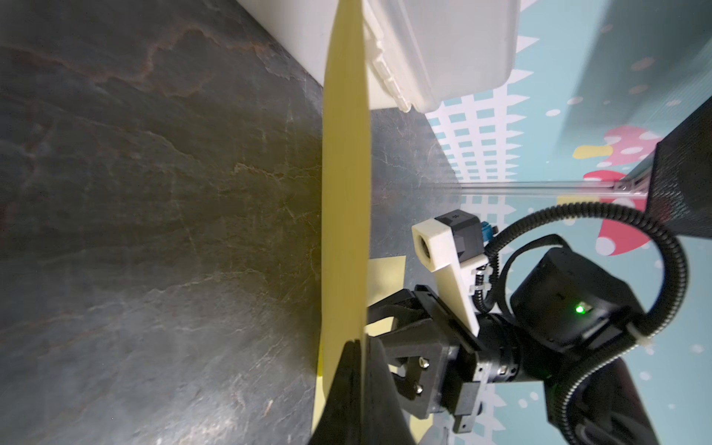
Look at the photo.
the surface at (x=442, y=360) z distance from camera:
18.2 cm
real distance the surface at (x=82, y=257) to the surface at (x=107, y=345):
3.3 cm
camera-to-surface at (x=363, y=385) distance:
7.1 cm
